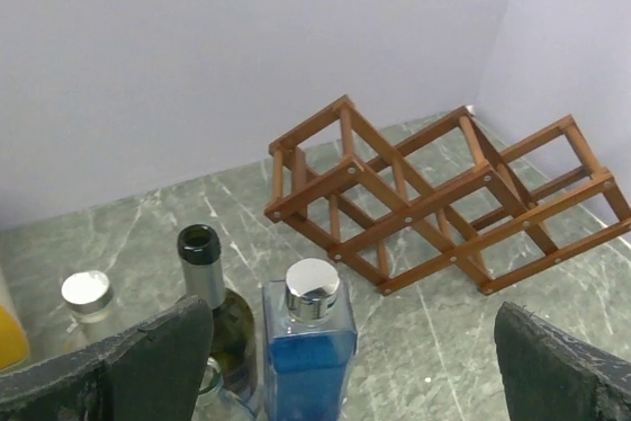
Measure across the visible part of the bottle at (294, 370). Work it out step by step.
True size ≈ 5.8 cm
Endpoints: (264, 371), (348, 370)
Size in pixels = √((348 − 264)² + (371 − 370)²) = 84 px
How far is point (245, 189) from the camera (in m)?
0.80
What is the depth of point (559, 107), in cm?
93.7
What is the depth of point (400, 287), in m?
0.69
